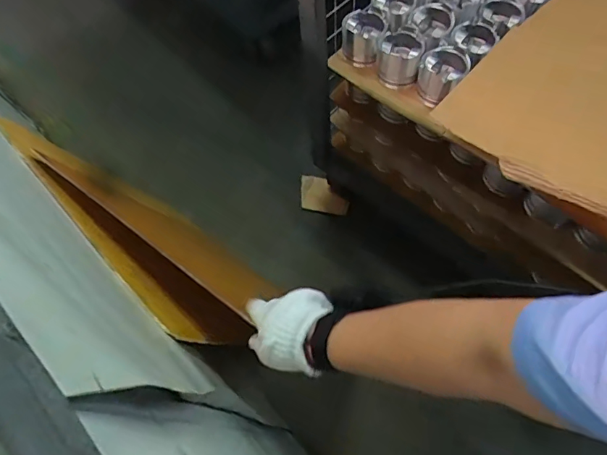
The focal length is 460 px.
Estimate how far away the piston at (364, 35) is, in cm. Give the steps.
Edges: (364, 9), (364, 67)
Physical span ≈ 11.7 cm
Span in the image = 67 - 9 = 58 px
Depth = focal length * physical span / span in the image = 460 * 11.7 / 58 = 92.8 cm
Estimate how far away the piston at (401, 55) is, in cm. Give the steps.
Edges: (398, 30), (398, 88)
Physical span ≈ 11.7 cm
Span in the image = 88 - 30 = 58 px
Depth = focal length * physical span / span in the image = 460 * 11.7 / 58 = 92.8 cm
